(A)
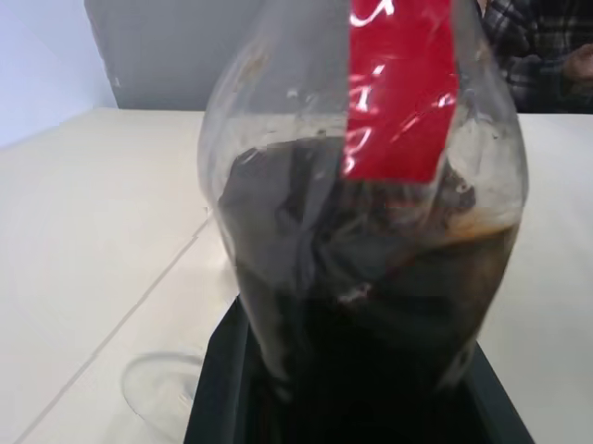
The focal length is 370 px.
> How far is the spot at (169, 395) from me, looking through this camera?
roughly 0.185 metres
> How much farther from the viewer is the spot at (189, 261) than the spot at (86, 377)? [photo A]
roughly 0.086 metres
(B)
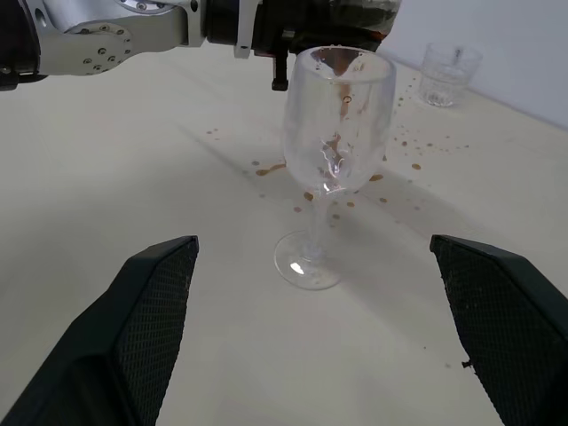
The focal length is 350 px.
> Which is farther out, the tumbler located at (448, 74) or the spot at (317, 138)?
the tumbler located at (448, 74)
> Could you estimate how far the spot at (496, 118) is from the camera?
roughly 0.556 metres
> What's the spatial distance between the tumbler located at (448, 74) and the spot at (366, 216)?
roughly 0.333 metres
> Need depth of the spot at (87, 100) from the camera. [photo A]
roughly 0.682 metres
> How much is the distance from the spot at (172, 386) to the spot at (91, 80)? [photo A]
roughly 0.692 metres
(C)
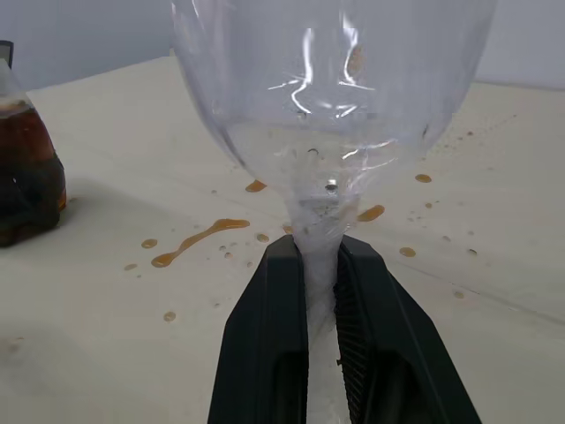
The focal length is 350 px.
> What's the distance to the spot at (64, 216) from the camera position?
roughly 0.244 metres
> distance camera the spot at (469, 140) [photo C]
roughly 0.315 metres
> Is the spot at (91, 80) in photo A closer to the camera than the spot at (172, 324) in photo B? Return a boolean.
false
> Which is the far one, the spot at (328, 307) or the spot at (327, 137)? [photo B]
the spot at (328, 307)
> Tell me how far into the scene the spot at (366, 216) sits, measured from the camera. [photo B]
roughly 0.362 metres
